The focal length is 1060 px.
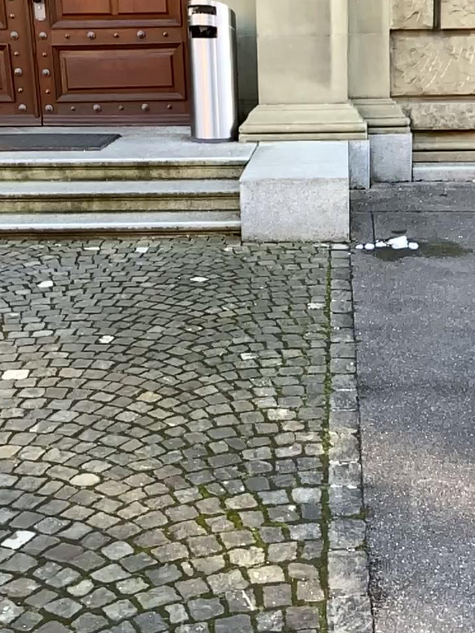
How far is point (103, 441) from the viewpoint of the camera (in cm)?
389

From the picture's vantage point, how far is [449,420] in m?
3.91

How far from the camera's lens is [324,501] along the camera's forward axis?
134 inches

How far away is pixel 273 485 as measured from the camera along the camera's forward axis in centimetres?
351

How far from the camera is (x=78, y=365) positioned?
458cm

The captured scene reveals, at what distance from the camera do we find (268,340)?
474 cm
